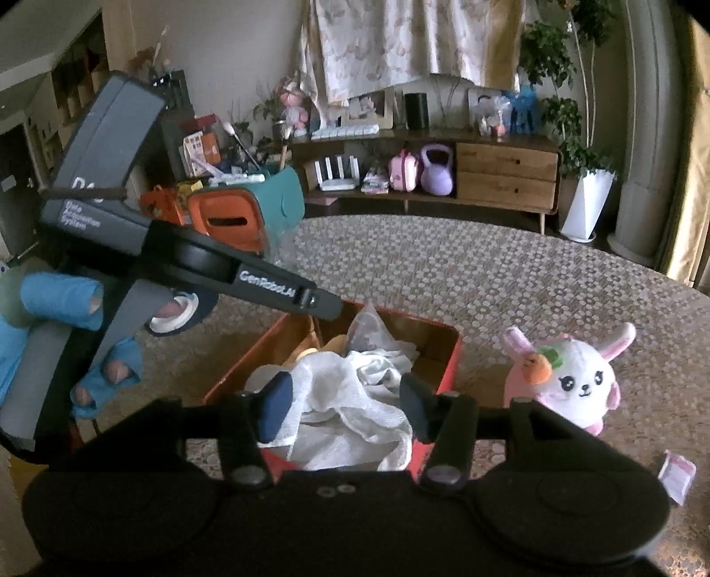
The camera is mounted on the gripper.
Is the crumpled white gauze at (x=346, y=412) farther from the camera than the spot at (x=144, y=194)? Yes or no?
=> No
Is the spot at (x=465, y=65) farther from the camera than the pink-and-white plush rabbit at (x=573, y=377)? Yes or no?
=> Yes
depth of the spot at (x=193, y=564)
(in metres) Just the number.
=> 0.032
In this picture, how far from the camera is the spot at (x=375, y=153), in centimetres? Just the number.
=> 171.3
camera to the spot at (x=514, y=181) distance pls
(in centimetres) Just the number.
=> 134.7
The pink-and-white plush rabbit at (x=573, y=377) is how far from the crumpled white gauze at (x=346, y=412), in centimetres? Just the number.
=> 18.0
